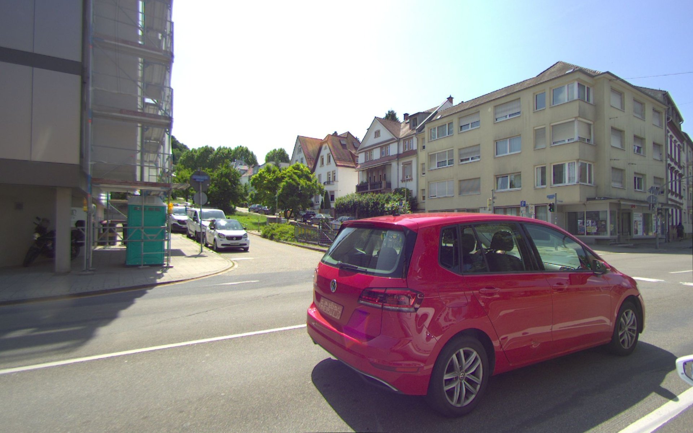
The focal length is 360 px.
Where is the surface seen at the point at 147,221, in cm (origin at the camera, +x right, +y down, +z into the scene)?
(-668, 8, 1175)

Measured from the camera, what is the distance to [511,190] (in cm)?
2980

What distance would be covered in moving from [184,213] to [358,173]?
3020cm

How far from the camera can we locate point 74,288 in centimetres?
754

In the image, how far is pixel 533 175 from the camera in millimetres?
28466

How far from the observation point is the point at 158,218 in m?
11.9

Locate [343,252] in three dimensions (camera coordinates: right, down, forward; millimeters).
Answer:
(-60, 341, 3803)

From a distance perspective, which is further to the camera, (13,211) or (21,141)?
(13,211)

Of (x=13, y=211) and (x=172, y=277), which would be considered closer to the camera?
(x=172, y=277)

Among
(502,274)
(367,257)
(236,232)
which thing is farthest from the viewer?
(236,232)

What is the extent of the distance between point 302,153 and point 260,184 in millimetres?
32716

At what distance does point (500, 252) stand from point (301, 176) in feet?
109

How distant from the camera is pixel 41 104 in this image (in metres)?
9.64

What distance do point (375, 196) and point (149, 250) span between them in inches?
1255

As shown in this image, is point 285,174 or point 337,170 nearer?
point 285,174

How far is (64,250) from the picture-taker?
1023 cm

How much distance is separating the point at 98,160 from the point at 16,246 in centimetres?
406

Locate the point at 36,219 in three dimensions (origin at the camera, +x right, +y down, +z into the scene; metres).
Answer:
(-10.49, 0.01, 11.93)

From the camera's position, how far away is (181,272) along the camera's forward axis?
999 centimetres

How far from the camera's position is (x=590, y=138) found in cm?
2710

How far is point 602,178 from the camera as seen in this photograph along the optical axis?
87.2 feet

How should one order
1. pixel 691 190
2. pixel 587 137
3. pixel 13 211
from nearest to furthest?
pixel 13 211, pixel 587 137, pixel 691 190

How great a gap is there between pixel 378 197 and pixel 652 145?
2639 cm
